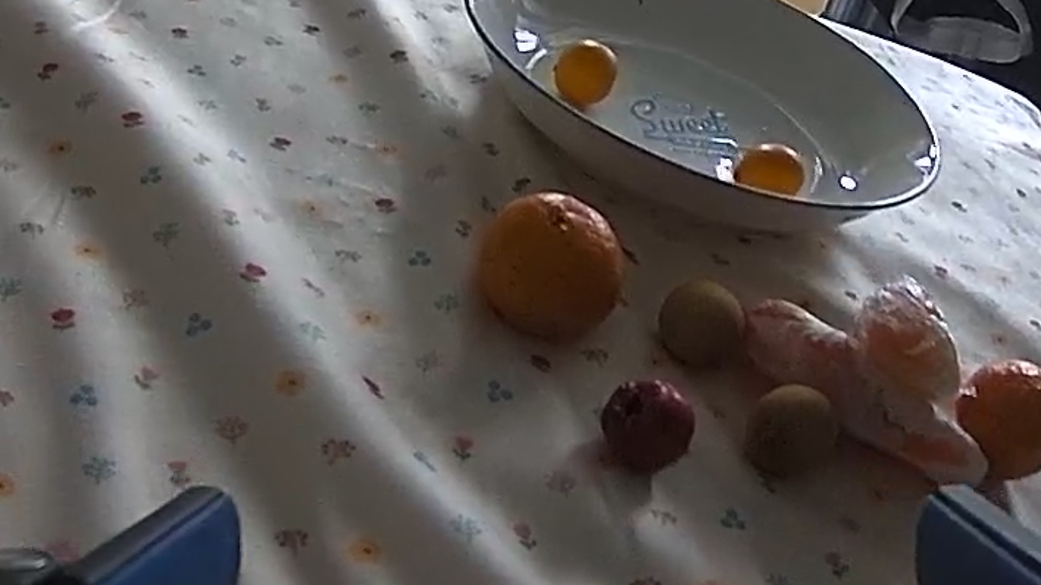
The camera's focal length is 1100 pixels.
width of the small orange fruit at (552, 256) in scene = 40 mm.
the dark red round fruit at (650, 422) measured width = 24 mm.
